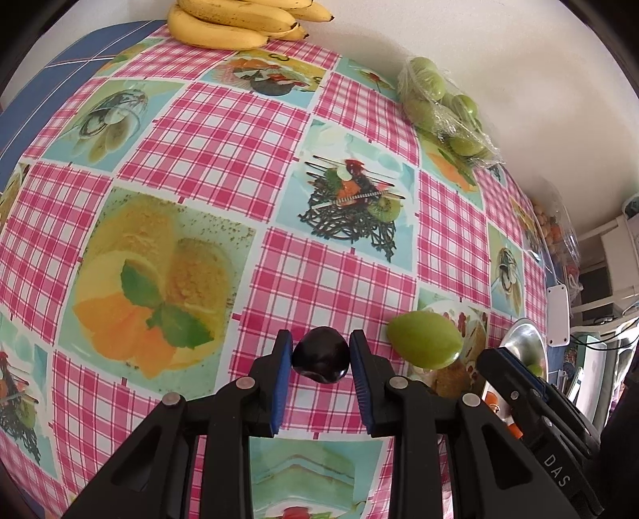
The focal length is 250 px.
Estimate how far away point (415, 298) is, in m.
0.188
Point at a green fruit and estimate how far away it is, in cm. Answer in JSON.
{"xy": [427, 339], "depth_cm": 15.0}
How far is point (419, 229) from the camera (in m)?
0.209
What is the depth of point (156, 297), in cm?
12.1
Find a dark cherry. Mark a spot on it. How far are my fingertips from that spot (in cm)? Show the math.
Where the fingertips would meet: pixel (318, 338), depth ~ 13.1 cm
Dark cherry: pixel (320, 357), depth ~ 11.3 cm
Ahead = object depth - fingertip depth = 11.3 - 13.1 = -1.8 cm
Right of the fingertips ~ 0.1 cm
Down from the fingertips ~ 0.5 cm
Distance = sqrt(ahead**2 + right**2 + down**2) = sqrt((-1.8)**2 + 0.1**2 + 0.5**2) = 1.9 cm
